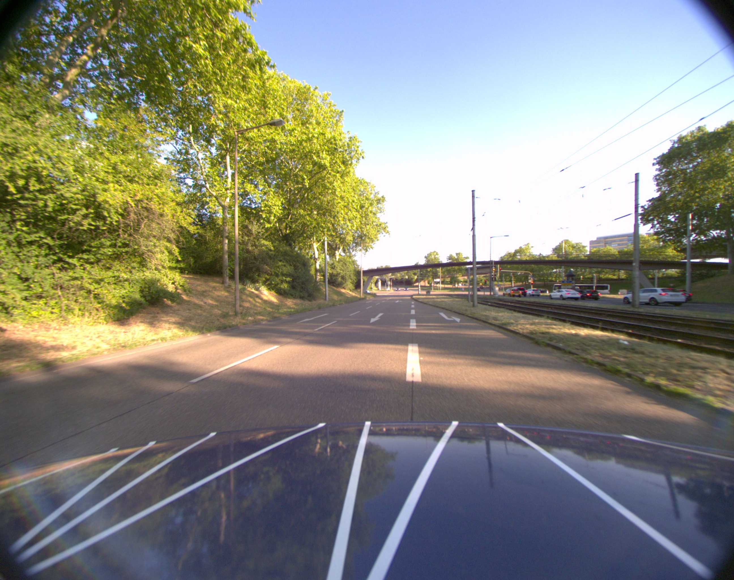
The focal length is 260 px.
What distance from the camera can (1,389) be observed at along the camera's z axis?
16.0 ft

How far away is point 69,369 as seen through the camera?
5935mm

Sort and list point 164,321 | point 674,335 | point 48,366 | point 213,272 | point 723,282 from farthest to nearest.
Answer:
point 723,282 > point 213,272 > point 164,321 > point 674,335 > point 48,366

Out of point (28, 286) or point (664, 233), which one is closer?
point (28, 286)

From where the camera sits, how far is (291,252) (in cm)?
2803

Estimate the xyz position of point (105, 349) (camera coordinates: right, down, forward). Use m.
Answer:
(-7.67, 1.66, 7.51)

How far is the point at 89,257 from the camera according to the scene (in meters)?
9.76

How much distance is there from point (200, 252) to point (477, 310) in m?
21.2

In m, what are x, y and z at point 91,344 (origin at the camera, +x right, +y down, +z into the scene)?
(-8.37, 1.55, 7.77)

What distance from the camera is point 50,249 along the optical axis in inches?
348

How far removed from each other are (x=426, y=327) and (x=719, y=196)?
43.2 m

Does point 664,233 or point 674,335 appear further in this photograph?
point 664,233

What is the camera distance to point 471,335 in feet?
30.2

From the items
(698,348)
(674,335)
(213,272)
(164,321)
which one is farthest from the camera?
(213,272)

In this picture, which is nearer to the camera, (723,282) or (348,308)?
(348,308)

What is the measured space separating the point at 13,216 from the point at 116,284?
10.3 feet

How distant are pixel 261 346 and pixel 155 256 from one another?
830cm

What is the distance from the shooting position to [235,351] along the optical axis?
7.54m

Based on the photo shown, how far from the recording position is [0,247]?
23.1 ft

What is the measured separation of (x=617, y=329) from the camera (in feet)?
32.8

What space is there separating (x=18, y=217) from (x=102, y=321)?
3643mm

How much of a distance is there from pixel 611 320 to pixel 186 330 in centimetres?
1946

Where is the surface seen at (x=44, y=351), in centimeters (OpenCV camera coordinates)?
(-865, 155, 687)
